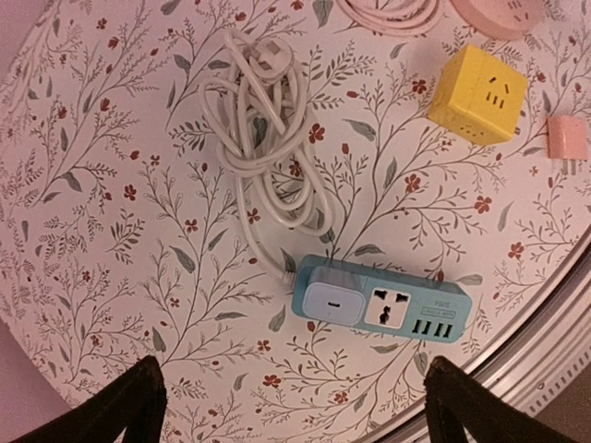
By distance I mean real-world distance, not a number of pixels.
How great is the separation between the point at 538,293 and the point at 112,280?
0.473 meters

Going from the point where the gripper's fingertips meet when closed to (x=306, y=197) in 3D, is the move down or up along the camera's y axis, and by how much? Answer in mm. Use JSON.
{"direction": "up", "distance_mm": 69}

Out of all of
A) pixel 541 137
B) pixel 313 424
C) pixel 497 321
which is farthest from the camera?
pixel 313 424

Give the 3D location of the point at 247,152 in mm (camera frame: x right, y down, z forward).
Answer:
(-36, -51, 248)

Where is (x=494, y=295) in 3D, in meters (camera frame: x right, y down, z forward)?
(0.202, 0.079, 0.266)

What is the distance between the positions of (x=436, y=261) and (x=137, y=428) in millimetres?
267

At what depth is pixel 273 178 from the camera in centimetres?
27.9

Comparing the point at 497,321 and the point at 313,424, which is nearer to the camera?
the point at 497,321

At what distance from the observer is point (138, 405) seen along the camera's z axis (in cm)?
7.5

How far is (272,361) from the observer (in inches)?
11.94

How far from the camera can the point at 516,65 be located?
233 mm

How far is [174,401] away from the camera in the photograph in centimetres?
33.0

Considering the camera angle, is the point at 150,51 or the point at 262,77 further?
the point at 150,51

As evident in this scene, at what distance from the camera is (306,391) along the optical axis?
0.997ft

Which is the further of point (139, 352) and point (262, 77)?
point (139, 352)

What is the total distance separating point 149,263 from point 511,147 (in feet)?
1.253

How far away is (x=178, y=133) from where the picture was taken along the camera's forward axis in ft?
0.932

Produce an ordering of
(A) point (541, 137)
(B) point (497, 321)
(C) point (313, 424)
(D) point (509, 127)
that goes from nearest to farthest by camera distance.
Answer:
(D) point (509, 127) < (A) point (541, 137) < (B) point (497, 321) < (C) point (313, 424)

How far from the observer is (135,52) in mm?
279

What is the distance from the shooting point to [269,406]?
312mm

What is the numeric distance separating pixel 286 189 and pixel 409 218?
113 mm

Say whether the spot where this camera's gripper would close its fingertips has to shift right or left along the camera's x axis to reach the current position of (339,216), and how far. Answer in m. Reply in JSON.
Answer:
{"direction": "right", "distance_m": 0.041}

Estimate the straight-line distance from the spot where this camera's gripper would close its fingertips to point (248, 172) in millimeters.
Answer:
177

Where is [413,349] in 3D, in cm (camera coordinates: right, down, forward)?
(12.1, 13.3, 28.3)

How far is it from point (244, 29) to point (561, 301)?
1.453 ft

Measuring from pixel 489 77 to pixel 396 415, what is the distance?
34.8 centimetres

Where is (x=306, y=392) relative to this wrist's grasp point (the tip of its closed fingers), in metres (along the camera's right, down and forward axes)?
(0.014, 0.137, 0.211)
